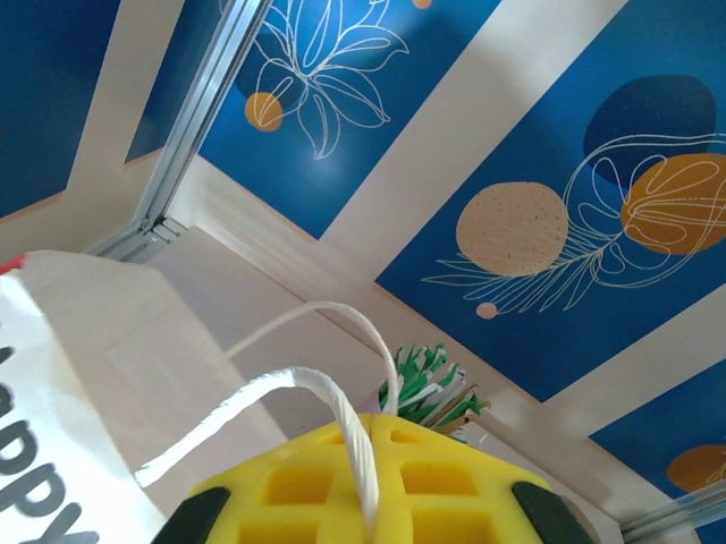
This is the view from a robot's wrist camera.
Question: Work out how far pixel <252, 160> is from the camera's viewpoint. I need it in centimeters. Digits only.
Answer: 73.4

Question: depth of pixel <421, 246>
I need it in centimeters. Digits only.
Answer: 75.4

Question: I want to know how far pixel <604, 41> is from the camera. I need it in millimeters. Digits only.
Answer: 563

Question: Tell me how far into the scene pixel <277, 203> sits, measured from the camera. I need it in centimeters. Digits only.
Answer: 76.6

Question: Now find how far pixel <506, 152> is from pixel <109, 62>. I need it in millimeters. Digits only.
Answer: 512

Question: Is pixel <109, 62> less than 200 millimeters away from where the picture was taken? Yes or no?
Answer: no

